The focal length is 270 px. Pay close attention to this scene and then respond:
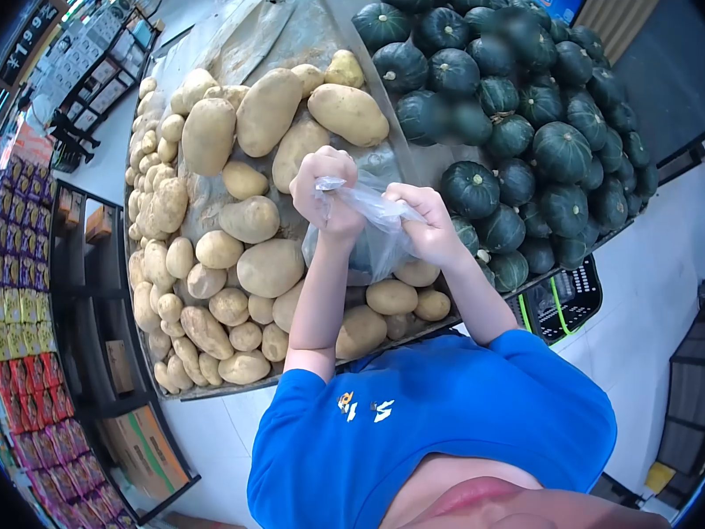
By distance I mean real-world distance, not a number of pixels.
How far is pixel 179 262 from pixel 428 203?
1.481 ft

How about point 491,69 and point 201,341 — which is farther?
point 201,341

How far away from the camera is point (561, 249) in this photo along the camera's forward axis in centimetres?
41.7

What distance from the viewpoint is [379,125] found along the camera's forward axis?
14.81 inches

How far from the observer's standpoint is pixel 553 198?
1.161ft

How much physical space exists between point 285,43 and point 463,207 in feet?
1.472

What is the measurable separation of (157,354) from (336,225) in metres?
0.696

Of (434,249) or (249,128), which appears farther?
(249,128)

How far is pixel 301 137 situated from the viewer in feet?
1.236

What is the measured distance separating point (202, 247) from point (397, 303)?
13.77 inches

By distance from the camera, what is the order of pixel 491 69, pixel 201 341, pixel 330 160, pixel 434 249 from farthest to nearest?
pixel 201 341
pixel 491 69
pixel 434 249
pixel 330 160

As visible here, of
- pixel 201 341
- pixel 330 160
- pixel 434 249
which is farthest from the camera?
pixel 201 341

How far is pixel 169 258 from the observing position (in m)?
0.437

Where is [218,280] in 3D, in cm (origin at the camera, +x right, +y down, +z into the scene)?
(-25.6, 3.3, 47.4)

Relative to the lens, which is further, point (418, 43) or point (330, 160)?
point (418, 43)

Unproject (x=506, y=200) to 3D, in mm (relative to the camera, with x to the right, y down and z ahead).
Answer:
(275, -111, 416)

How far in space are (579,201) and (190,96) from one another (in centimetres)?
74.9

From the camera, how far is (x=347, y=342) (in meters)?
0.452

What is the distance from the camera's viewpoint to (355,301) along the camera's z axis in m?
0.511

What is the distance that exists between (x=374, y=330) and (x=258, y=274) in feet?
0.698

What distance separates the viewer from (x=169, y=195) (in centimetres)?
41.7

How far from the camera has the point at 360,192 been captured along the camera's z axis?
19.4 centimetres

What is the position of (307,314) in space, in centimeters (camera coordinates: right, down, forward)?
(-5.5, 6.1, 32.5)
